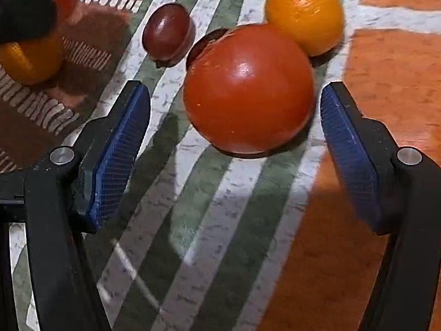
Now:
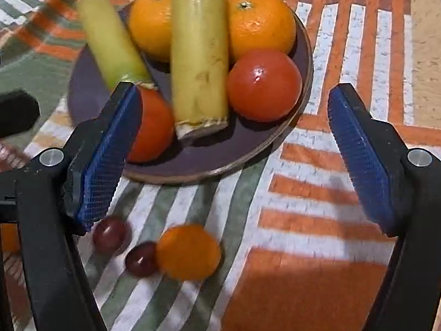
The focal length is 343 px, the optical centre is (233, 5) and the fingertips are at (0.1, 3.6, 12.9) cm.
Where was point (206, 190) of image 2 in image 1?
out of view
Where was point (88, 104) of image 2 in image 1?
out of view
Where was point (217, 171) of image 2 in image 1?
out of view
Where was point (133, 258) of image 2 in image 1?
[200, 52]
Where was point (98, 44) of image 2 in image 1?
out of view
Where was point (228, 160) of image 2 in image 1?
out of view
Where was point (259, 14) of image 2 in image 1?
out of view
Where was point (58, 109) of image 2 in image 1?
out of view
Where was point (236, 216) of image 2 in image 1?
out of view
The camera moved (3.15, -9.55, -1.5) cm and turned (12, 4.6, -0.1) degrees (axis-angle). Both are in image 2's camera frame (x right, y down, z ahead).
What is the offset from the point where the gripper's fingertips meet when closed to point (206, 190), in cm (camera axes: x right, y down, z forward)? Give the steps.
Same point in image 1: out of view, so can't triangulate
Depth ≈ 18.8 cm
Right of the camera ≈ -1.7 cm
Down from the camera ≈ 11.3 cm
Offset = (right, down, depth) - fingertips = (-1.7, 11.3, 18.8) - (0.1, 3.6, 12.9) = (-1.8, 7.7, 5.9) cm
Between the fingers? no
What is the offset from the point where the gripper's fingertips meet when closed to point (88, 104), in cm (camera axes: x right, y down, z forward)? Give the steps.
Same point in image 1: out of view, so can't triangulate
Depth ≈ 24.2 cm
Right of the camera ≈ -11.2 cm
Down from the camera ≈ 7.7 cm
Offset = (right, down, depth) - fingertips = (-11.2, 7.7, 24.2) - (0.1, 3.6, 12.9) = (-11.3, 4.1, 11.3) cm
Between the fingers? no
